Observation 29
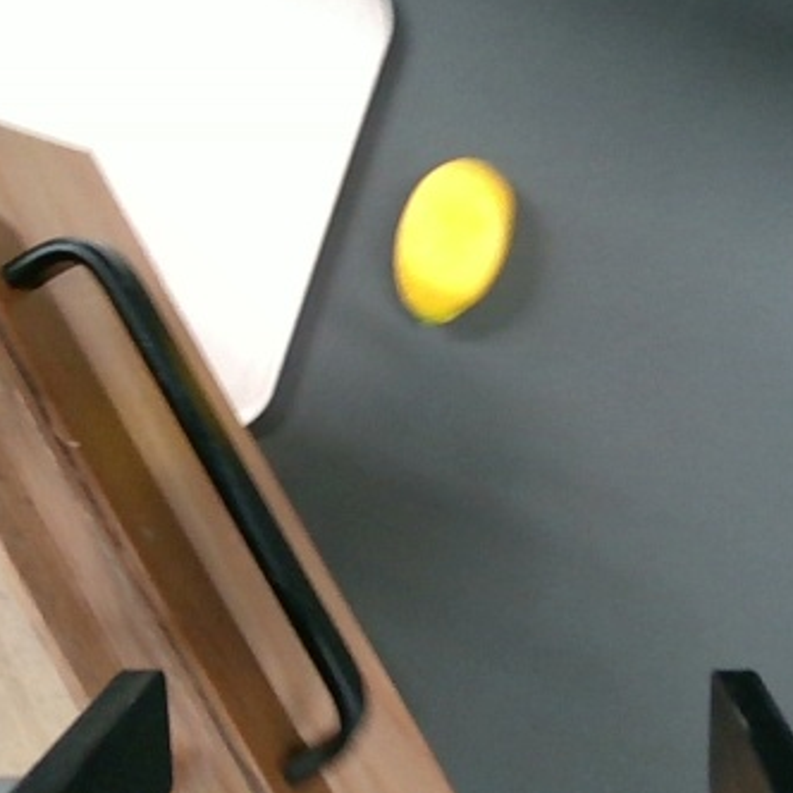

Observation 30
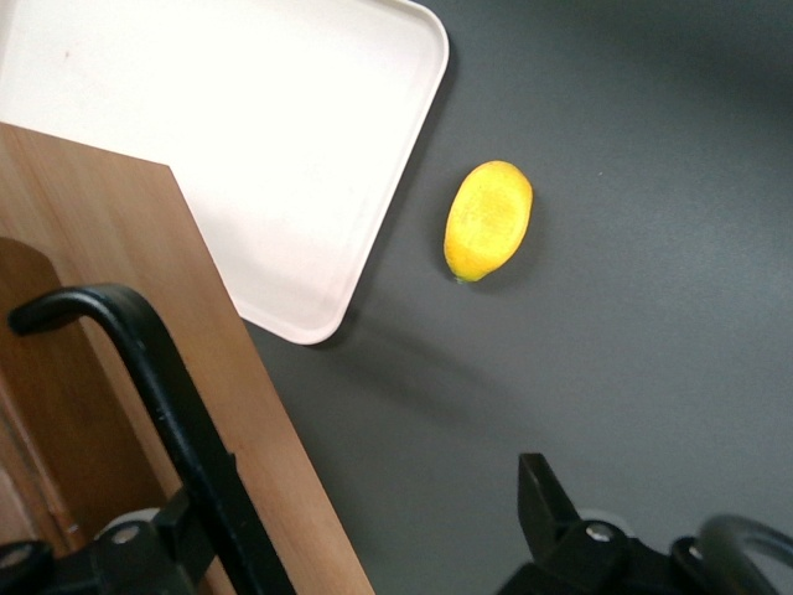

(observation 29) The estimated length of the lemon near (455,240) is 8.5cm.
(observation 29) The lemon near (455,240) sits 46.0cm from the camera.
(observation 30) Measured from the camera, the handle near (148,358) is 11.2cm away.
